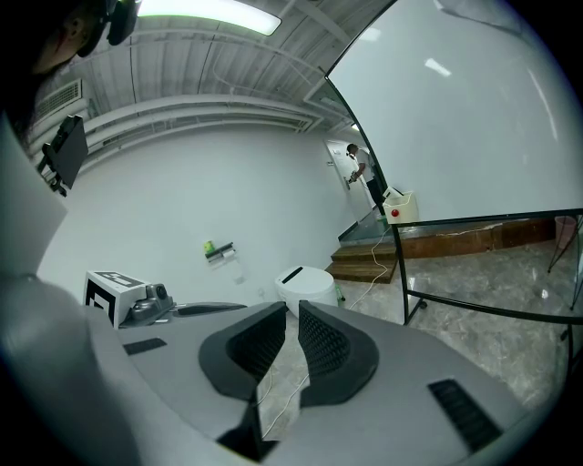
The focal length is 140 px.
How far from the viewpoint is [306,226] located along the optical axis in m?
1.988

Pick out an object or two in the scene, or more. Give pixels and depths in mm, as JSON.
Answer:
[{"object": "thin slit", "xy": [291, 274], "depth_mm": 1472}]

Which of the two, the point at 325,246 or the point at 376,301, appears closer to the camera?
the point at 376,301

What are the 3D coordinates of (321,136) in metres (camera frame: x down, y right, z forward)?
(-2.177, 0.655, 2.658)

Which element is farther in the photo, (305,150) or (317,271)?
(305,150)

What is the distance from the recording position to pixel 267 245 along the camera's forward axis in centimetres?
158.6

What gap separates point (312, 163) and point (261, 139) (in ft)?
3.267

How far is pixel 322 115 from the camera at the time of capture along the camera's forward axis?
202.0 cm

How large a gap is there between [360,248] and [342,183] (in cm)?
155.5

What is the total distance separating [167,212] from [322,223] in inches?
79.99

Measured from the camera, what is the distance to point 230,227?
136.8 centimetres

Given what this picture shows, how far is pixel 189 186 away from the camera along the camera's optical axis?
117.1cm

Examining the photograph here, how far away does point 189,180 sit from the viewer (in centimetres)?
117.8

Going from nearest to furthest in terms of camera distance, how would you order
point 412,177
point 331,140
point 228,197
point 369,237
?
point 412,177
point 228,197
point 369,237
point 331,140

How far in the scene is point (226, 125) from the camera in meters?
1.469

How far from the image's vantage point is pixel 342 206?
2.639 m

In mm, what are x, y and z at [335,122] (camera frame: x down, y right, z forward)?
(-2567, 1014, 2585)

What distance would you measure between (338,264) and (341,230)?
0.718 m
